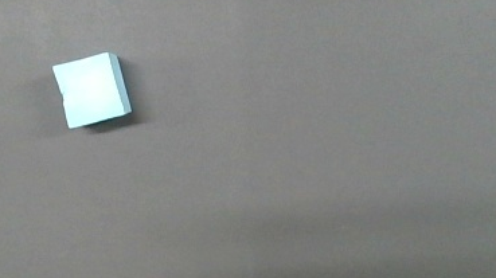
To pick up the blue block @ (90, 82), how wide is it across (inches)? Best guess: 2.4 in.
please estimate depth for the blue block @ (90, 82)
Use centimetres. Roughly 51.6 cm.
